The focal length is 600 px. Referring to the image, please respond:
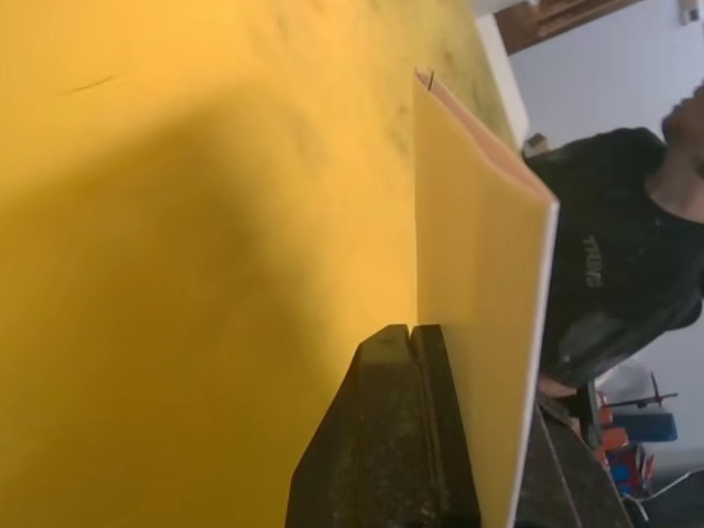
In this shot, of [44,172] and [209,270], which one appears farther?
[209,270]

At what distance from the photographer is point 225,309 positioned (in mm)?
112

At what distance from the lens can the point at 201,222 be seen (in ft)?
0.37

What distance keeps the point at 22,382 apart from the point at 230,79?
0.08m

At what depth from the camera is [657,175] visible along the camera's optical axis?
2.685ft

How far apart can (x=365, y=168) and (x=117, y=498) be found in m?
0.13

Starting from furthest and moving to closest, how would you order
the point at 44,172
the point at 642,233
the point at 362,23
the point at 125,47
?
1. the point at 642,233
2. the point at 362,23
3. the point at 125,47
4. the point at 44,172

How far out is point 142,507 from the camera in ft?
0.28

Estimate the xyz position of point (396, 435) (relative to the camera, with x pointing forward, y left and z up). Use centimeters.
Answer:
(6.3, -0.5, -1.8)

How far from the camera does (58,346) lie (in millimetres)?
81

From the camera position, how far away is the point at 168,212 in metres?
0.11

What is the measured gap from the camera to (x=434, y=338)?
0.09m

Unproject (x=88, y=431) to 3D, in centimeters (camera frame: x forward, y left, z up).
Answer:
(8.1, 3.5, -2.3)

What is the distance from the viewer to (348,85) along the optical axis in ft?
0.64

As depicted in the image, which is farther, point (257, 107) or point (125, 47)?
point (257, 107)

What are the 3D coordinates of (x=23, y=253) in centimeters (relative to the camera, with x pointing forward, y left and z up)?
(8.0, 4.3, 0.1)

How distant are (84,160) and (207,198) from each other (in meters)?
0.03

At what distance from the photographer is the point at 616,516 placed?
0.06m

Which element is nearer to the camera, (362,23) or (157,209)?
(157,209)

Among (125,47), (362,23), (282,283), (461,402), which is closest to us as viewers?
(461,402)

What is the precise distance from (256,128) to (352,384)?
0.262 ft

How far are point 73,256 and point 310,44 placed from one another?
4.42 inches
